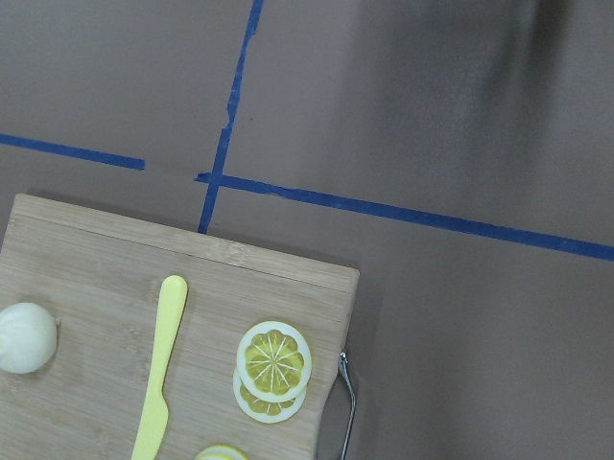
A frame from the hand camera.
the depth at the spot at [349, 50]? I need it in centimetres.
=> 36.8 centimetres
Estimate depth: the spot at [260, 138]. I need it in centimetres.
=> 37.9 centimetres
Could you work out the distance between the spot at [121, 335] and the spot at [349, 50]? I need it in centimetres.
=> 30.5 centimetres
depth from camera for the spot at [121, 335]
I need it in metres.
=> 0.371 metres
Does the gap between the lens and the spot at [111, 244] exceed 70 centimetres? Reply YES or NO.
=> NO
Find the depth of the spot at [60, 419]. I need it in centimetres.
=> 37.5 centimetres
